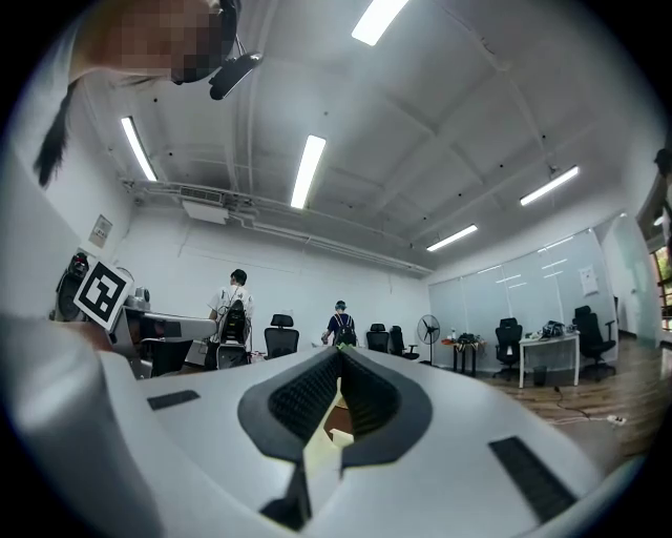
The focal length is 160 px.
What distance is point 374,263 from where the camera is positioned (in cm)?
422.1

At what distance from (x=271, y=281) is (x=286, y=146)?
2.476 metres

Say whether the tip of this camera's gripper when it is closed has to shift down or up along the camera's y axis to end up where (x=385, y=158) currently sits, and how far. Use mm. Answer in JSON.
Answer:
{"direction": "up", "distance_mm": 1994}

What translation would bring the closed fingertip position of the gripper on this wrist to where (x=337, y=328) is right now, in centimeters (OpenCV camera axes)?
(-2.1, 92.7, 243.3)

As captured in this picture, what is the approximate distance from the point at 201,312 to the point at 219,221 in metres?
1.843

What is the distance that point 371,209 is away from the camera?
3.467 m

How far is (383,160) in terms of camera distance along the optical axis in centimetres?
241.6

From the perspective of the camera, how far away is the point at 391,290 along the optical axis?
163.32 inches

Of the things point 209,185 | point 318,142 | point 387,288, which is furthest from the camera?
point 387,288

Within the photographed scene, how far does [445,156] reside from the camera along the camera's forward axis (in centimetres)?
208.2

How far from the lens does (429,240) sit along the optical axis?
430.1cm

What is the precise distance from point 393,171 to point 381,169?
0.228 m

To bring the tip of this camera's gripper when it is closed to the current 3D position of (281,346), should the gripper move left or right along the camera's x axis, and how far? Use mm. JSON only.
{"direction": "left", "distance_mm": 776}

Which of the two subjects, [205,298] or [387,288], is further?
[387,288]

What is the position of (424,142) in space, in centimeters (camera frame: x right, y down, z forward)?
(138.7, -206.4, 197.8)

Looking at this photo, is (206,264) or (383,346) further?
(383,346)

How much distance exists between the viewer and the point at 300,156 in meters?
2.319

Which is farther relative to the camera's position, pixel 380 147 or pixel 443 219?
pixel 443 219

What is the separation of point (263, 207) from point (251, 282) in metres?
1.482

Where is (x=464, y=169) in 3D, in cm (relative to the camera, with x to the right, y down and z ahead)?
(234.4, -186.7, 220.9)

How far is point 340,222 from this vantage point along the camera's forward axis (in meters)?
3.945

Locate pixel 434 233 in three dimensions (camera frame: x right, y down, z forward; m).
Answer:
(2.669, -1.003, 4.017)

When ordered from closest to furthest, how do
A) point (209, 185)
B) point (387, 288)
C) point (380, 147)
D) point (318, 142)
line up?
1. point (318, 142)
2. point (380, 147)
3. point (209, 185)
4. point (387, 288)

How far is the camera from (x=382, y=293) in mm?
4022

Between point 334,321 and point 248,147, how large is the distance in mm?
3114

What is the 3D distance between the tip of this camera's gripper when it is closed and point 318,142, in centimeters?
186.5

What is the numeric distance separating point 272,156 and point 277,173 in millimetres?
398
